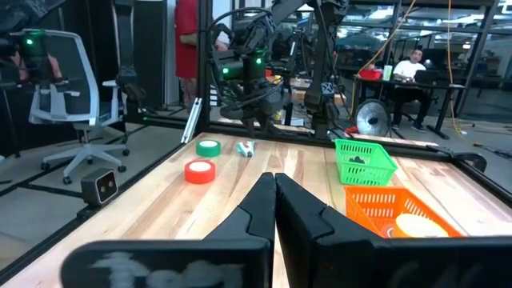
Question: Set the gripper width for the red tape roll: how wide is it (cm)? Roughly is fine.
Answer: 6

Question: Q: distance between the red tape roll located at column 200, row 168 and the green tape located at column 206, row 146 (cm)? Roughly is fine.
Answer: 12

